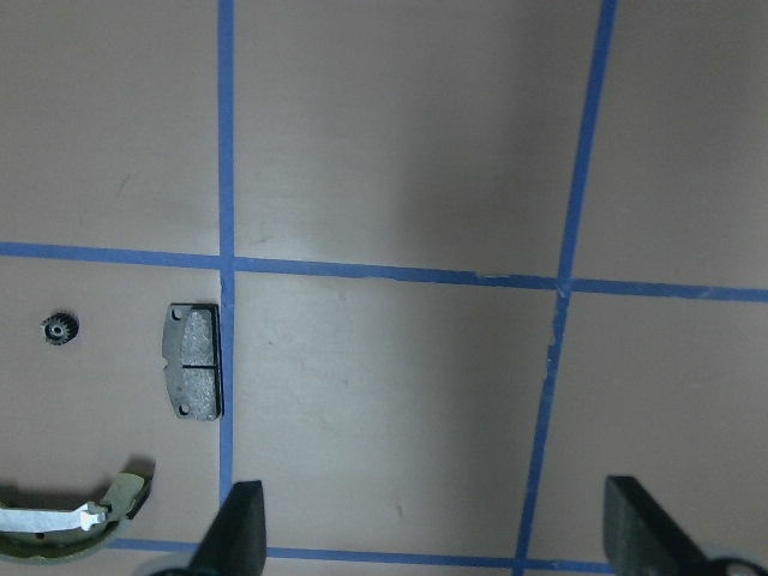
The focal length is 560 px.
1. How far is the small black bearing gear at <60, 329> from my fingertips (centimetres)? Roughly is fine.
35 cm
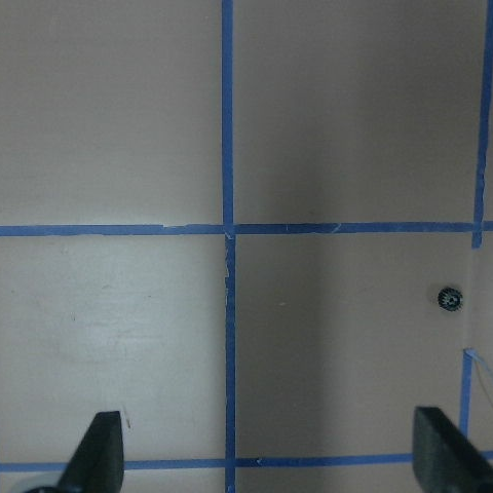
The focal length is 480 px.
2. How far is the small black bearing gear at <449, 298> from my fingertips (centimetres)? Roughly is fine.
37 cm
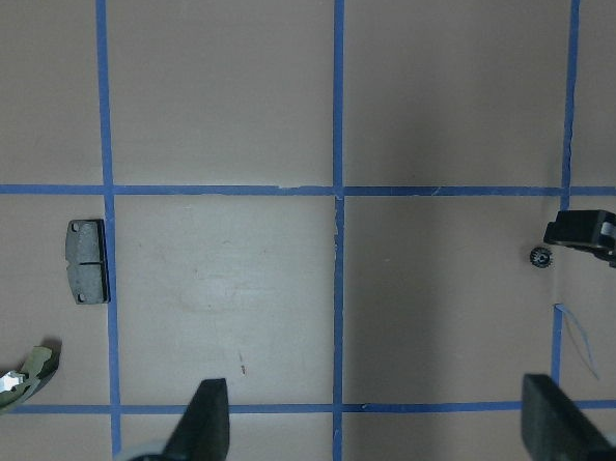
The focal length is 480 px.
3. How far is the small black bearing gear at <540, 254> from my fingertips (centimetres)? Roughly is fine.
41 cm
